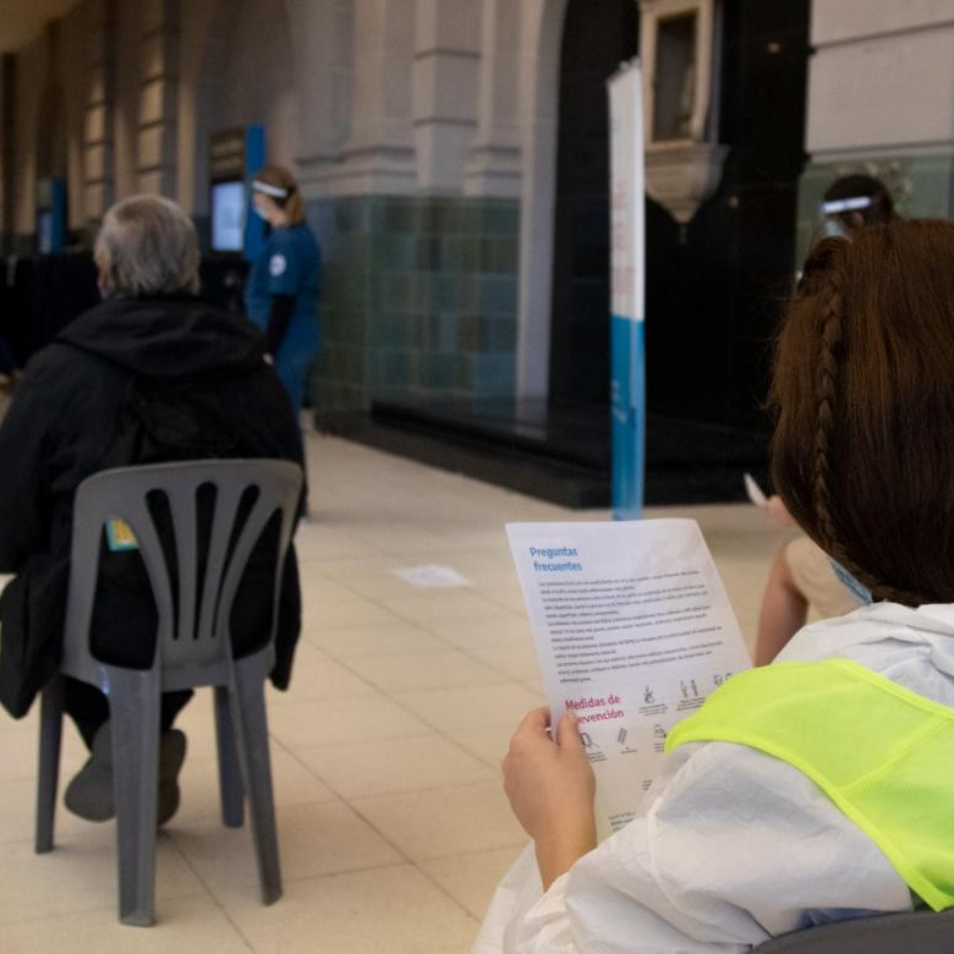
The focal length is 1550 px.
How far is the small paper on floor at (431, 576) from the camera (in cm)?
588.7
